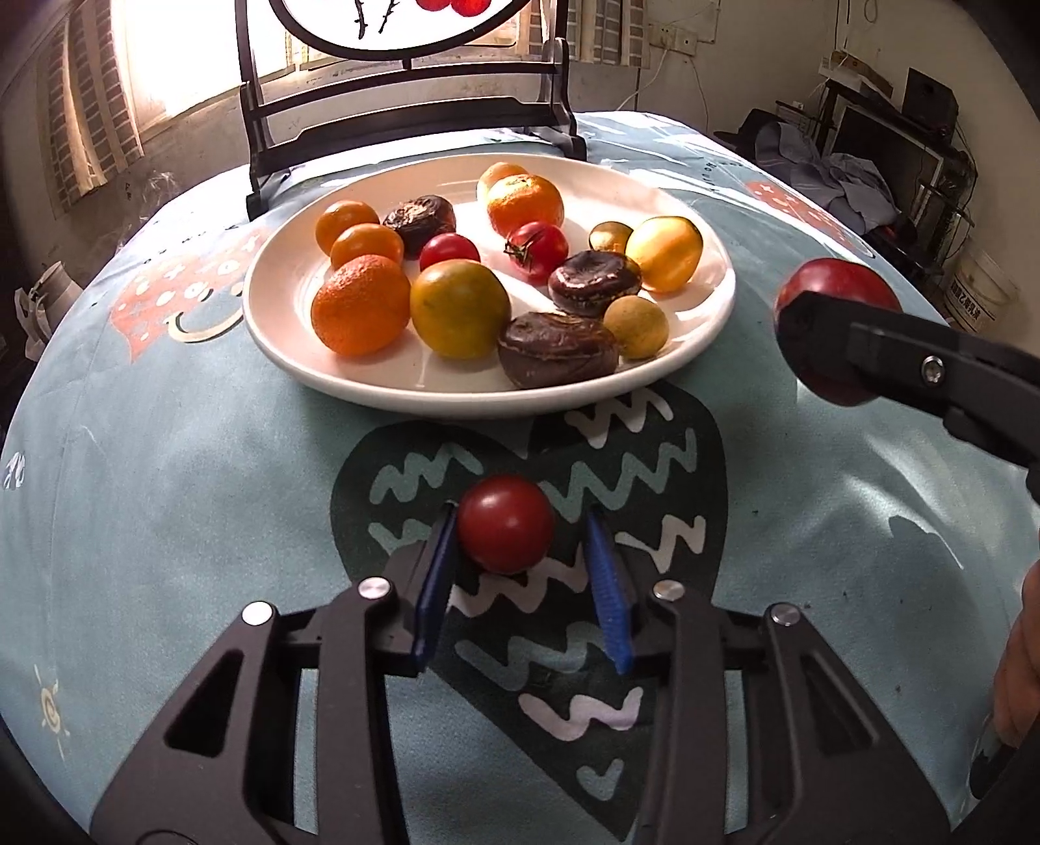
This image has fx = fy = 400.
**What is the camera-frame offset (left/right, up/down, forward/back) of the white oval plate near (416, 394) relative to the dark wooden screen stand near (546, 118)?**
6.1 centimeters to the left, 34.5 centimeters down and 27.0 centimeters back

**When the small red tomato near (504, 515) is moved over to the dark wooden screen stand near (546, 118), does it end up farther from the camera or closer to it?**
farther

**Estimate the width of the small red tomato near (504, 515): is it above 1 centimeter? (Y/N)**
Y

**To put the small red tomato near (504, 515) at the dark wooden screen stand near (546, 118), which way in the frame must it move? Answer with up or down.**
up

